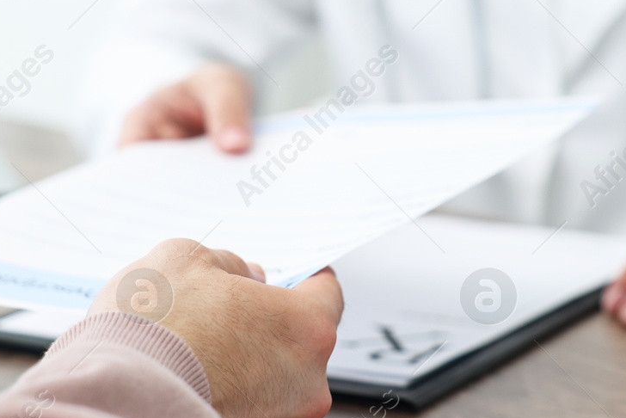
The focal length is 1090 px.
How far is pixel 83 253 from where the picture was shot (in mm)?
675

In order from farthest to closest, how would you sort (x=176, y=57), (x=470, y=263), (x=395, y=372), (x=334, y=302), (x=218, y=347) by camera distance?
1. (x=176, y=57)
2. (x=470, y=263)
3. (x=395, y=372)
4. (x=334, y=302)
5. (x=218, y=347)

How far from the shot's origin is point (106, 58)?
123 centimetres

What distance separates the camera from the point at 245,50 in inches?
52.9

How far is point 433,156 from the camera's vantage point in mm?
730

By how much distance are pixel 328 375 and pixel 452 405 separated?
74 millimetres

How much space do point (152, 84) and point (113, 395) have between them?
28.8 inches

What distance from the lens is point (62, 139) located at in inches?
51.7

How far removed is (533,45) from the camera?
1.21m

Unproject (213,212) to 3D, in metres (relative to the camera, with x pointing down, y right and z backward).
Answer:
(0.00, -0.07, -0.72)

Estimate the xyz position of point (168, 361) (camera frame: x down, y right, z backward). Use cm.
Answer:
(6, -6, -44)

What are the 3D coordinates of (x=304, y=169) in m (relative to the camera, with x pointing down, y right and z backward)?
(-0.03, -0.01, -0.78)

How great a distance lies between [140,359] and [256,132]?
523mm

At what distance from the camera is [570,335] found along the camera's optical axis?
75cm

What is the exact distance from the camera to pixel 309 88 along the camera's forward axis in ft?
9.26

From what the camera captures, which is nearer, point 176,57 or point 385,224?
point 385,224

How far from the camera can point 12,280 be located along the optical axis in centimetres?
64

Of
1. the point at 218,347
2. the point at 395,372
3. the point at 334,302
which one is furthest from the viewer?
the point at 395,372

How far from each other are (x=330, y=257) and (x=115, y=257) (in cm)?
15

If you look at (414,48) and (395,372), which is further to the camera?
(414,48)

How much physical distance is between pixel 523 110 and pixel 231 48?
618mm

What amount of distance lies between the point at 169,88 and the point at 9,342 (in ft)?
1.16
